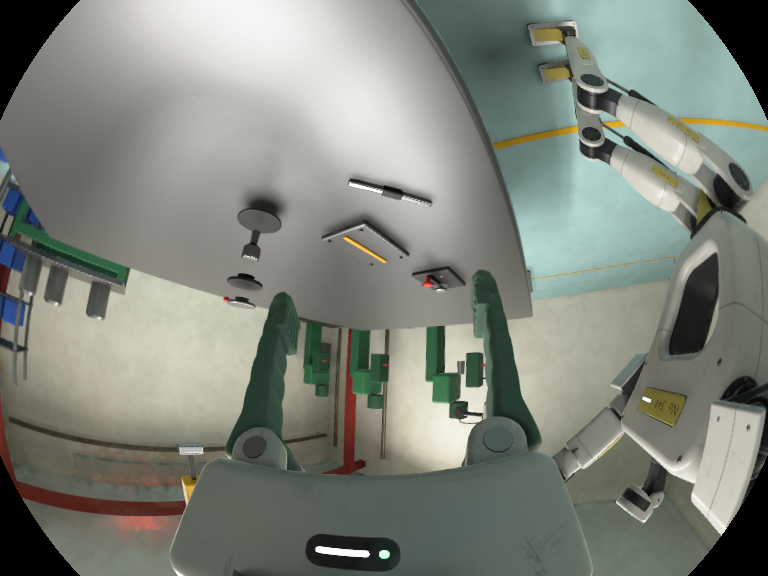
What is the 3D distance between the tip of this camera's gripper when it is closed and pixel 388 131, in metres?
0.235

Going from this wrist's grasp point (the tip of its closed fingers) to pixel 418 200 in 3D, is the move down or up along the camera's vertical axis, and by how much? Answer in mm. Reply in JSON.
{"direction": "up", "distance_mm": 158}

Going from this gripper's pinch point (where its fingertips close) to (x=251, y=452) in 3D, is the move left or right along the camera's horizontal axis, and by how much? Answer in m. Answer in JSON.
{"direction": "left", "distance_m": 0.041}

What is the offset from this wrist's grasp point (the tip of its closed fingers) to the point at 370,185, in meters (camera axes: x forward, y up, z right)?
(0.204, 0.173, -0.020)

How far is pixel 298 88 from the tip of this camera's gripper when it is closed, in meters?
0.256

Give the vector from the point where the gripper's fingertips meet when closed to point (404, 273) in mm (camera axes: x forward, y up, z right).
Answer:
(614, 55, 66)

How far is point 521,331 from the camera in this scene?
4289 mm

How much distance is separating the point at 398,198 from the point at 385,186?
3.0 cm

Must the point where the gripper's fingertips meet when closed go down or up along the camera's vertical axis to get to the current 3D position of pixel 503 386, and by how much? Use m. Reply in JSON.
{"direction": "down", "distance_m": 0.027}

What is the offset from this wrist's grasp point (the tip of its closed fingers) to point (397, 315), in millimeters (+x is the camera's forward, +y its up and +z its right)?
(1297, -152, 81)

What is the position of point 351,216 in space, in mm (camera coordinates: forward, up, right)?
(486, 142, -65)

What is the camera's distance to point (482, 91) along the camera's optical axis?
33.44 inches

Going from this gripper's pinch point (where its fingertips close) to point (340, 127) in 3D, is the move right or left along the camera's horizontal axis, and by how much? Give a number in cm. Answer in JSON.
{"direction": "left", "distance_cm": 5.4}

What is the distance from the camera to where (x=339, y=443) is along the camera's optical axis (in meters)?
5.899

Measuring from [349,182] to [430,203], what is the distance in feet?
0.470

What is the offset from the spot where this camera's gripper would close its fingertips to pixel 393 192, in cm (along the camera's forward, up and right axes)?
(21.4, 16.4, 1.7)

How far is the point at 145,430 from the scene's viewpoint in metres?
2.532

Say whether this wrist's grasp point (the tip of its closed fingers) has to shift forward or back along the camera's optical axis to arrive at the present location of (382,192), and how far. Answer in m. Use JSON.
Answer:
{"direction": "forward", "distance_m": 0.215}

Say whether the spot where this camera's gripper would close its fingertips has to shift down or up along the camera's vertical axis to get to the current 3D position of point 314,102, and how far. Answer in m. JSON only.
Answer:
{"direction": "up", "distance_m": 0.228}
